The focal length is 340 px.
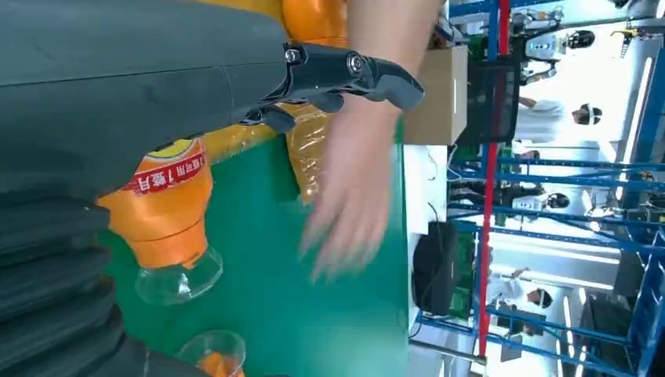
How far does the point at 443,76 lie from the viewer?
2.343 ft

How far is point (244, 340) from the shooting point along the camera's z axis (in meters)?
0.37

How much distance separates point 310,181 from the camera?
0.44 m

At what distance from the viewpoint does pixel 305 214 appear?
1.515ft

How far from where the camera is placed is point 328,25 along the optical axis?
37.8 cm

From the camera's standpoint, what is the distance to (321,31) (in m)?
0.38

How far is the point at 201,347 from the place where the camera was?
0.31m
